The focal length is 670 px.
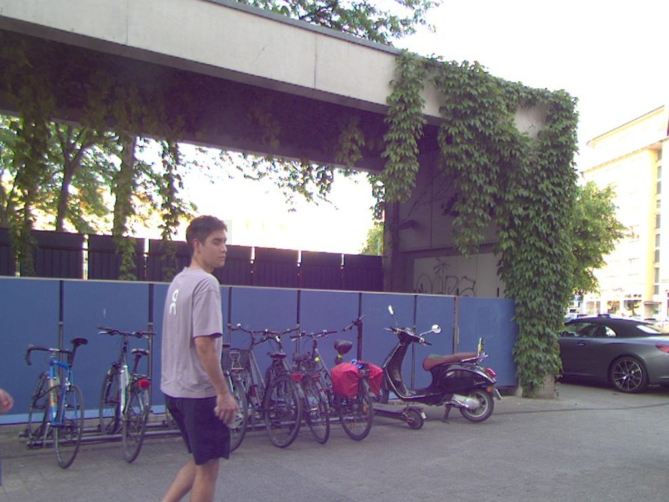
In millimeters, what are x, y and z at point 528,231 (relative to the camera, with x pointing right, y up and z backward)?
(3229, 298, -11185)

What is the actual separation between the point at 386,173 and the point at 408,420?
356cm

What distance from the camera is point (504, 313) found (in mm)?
11139

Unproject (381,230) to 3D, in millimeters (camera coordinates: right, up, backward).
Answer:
(1024, 424, -14605)

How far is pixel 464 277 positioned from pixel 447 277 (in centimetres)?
47

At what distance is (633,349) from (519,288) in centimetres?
317

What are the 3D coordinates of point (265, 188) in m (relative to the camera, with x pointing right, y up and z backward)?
(-2.14, 1.84, -21.07)

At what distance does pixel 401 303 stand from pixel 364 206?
523 cm

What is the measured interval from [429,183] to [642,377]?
5.45 metres

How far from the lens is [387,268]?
47.1ft

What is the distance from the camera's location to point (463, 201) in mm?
10624

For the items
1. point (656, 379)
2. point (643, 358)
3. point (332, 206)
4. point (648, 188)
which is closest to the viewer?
point (643, 358)

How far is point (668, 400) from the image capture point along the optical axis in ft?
36.6

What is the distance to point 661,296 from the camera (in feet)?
201

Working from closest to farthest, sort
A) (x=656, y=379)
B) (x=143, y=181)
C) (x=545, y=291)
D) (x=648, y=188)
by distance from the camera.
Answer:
(x=545, y=291)
(x=656, y=379)
(x=143, y=181)
(x=648, y=188)

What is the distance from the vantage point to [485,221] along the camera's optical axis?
12197 mm

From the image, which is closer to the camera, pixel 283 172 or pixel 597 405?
pixel 597 405

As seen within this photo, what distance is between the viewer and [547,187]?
1134 centimetres

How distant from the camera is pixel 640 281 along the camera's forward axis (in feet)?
211

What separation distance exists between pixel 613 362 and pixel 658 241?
54.9 m

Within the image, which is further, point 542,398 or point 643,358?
point 643,358

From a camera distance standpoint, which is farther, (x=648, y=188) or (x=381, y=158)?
(x=648, y=188)

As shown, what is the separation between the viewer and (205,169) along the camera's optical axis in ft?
81.0
